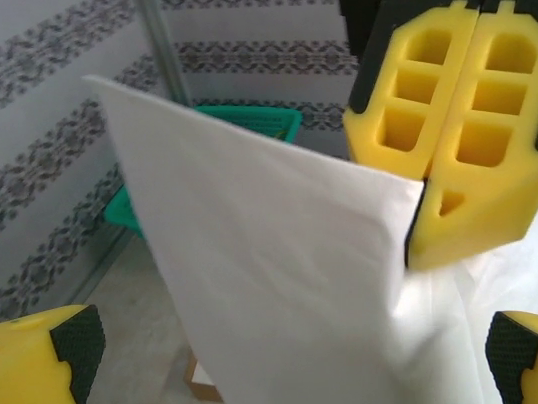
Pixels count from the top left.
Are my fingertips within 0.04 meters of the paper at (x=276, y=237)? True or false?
true
